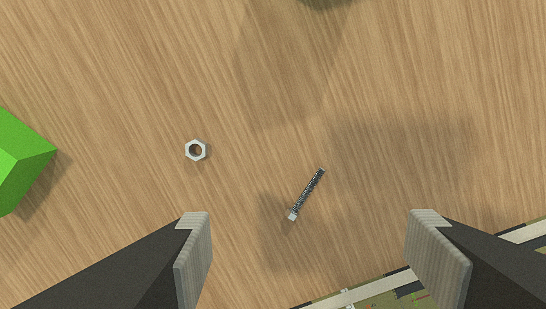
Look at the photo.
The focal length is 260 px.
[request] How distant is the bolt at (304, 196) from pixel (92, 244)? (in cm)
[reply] 12.0 cm
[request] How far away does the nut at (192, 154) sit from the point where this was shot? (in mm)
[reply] 130 mm
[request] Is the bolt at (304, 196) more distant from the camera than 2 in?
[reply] yes
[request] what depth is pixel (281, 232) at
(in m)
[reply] 0.144 m
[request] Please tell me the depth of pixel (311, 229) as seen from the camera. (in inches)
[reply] 5.7 in
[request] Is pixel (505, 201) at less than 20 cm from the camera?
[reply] yes
